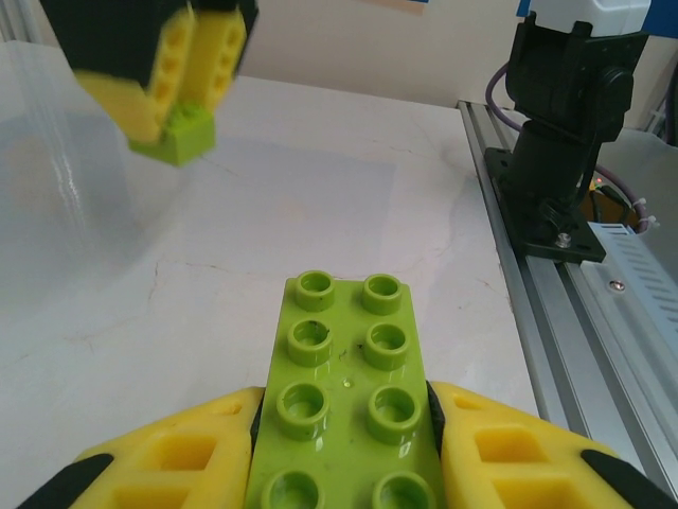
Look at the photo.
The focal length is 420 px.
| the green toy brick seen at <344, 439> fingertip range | 2.2 cm |
